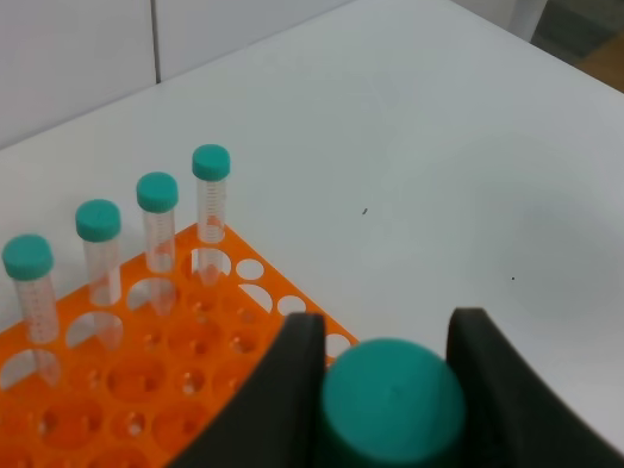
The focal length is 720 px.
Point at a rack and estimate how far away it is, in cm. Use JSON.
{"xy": [136, 374], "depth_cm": 36.1}
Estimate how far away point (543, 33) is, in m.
2.117
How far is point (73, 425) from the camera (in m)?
0.335
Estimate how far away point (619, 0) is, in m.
2.413
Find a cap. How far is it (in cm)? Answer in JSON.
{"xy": [393, 398], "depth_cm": 10.3}
